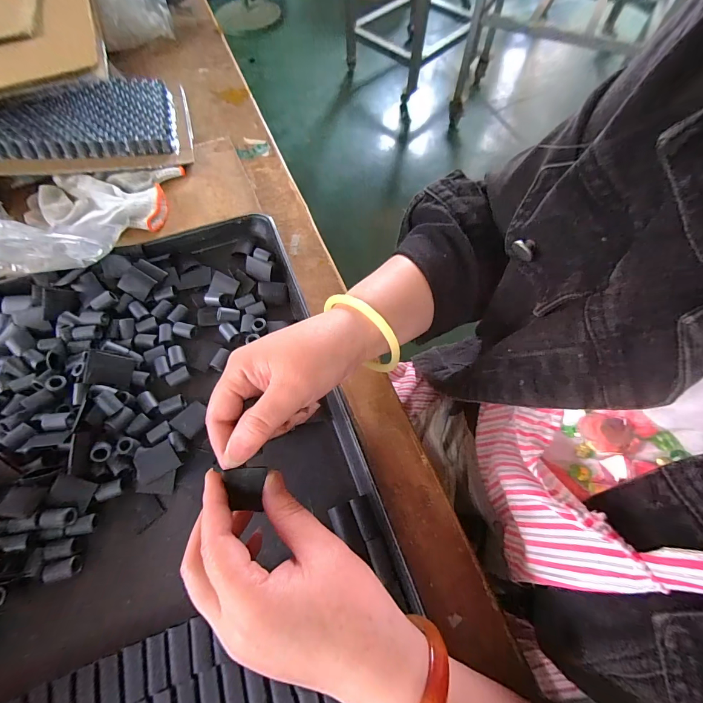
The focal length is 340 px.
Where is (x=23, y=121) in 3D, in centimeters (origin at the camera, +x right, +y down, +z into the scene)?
(-41.3, -28.9, 42.9)

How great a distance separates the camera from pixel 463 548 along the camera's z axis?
28.8cm

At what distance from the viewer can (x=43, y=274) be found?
34.9cm

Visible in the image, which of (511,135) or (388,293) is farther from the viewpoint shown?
(511,135)

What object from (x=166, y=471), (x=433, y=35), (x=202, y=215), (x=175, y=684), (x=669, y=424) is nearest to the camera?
(x=669, y=424)

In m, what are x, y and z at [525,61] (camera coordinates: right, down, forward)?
(1.086, -1.812, 2.127)

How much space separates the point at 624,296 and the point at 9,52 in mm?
721

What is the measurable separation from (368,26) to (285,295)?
2261 mm

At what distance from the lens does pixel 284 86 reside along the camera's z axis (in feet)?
6.245

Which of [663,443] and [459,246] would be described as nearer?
[663,443]

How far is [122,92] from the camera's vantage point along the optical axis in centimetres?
50.3

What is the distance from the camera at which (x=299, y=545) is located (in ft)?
0.613

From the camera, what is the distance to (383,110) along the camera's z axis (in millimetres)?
1816

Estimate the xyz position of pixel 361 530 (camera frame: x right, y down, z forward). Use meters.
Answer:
(0.008, 0.140, 0.266)

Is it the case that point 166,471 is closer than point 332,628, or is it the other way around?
point 332,628

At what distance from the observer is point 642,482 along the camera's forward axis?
0.171m

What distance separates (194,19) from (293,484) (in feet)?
2.947

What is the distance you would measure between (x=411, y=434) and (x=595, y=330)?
191mm

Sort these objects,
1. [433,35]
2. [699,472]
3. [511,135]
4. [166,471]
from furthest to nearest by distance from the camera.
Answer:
1. [433,35]
2. [511,135]
3. [166,471]
4. [699,472]

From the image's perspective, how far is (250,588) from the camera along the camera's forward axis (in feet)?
0.537

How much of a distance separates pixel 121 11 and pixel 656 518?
0.915 meters

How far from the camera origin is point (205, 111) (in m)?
0.551

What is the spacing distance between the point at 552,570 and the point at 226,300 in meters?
0.350
